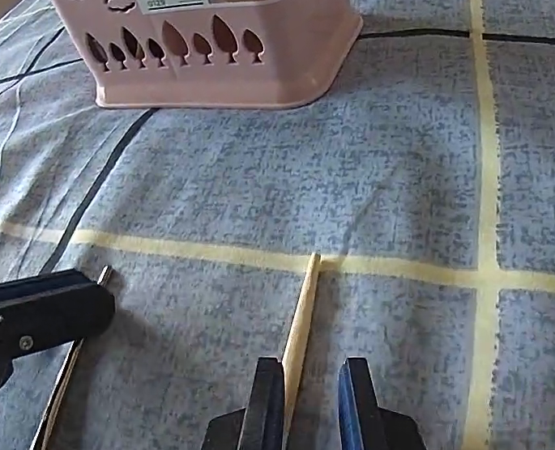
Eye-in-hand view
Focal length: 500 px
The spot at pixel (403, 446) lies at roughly 9 cm from the camera.
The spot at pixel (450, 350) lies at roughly 13 cm from the camera.
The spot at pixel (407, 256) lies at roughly 16 cm from the camera.
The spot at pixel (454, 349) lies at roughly 13 cm from the camera.
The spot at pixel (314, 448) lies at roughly 12 cm from the camera.
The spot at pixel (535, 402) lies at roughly 11 cm from the camera.
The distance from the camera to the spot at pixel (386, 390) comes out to 13 cm.
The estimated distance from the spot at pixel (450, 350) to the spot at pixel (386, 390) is 2 cm.
